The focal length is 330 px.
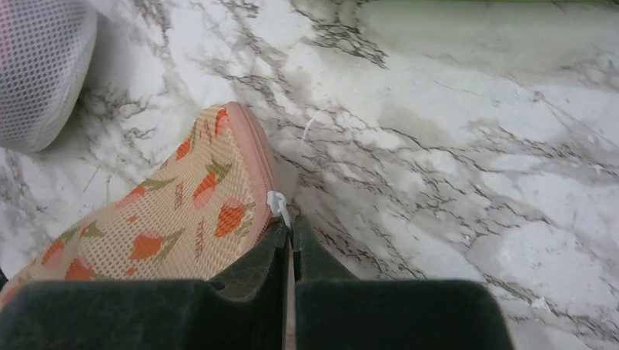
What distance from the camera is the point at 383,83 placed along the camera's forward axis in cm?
24.9

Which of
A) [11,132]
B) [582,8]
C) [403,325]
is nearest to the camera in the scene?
[403,325]

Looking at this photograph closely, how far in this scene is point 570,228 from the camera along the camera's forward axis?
0.20 meters

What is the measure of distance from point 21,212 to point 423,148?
390mm

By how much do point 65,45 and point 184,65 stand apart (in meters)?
0.09

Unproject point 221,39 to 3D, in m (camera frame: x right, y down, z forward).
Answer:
(-0.078, -0.119, 0.293)

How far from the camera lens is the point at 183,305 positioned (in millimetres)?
32

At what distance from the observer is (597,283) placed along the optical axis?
0.650 feet

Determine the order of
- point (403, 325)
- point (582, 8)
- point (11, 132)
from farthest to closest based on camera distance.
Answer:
point (11, 132) → point (582, 8) → point (403, 325)

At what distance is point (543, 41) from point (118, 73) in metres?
0.36

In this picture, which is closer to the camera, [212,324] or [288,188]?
[212,324]

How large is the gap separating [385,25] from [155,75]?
0.21 m

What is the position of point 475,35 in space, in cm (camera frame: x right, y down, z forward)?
(11.7, -9.9, 23.6)

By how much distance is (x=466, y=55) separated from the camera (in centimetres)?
23.6

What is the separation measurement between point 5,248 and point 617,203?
0.52 metres

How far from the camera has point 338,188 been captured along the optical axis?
248mm

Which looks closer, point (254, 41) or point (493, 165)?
point (493, 165)

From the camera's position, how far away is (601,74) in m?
0.21

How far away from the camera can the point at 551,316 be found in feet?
0.66

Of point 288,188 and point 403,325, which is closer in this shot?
point 403,325

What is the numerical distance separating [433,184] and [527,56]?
10.7 centimetres

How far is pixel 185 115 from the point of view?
293 millimetres

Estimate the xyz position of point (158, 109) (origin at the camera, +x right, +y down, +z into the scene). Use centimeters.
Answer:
(-13.8, -5.9, 30.2)
